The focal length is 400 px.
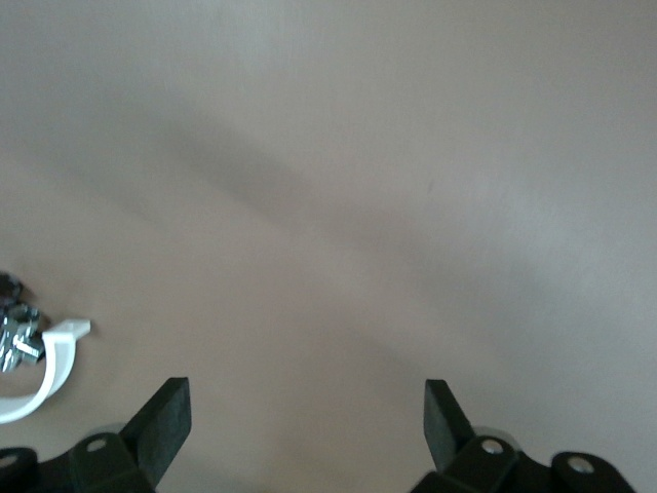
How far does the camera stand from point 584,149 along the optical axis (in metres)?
0.281

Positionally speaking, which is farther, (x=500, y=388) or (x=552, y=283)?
(x=500, y=388)

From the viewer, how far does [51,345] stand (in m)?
0.319

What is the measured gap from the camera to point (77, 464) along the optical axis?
10.0 centimetres

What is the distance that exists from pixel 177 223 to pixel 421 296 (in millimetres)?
201

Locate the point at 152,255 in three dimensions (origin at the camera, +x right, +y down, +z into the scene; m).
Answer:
(-0.144, 0.003, 0.319)

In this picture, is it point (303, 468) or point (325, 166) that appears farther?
point (303, 468)

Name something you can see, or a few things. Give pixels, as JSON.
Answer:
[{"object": "white curved ring", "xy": [50, 363]}]

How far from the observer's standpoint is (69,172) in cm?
30.2

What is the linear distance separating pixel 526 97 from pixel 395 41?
0.098 meters

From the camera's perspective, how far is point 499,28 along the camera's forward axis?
0.262 m

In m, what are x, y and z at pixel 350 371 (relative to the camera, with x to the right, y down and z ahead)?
(0.016, 0.103, 0.341)

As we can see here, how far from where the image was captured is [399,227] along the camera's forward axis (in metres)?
0.303

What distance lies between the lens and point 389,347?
13.13 inches

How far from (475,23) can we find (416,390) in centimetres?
28.6

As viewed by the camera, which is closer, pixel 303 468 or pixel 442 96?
pixel 442 96

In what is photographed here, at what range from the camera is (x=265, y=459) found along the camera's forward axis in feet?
1.226

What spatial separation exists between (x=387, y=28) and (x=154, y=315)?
285 millimetres
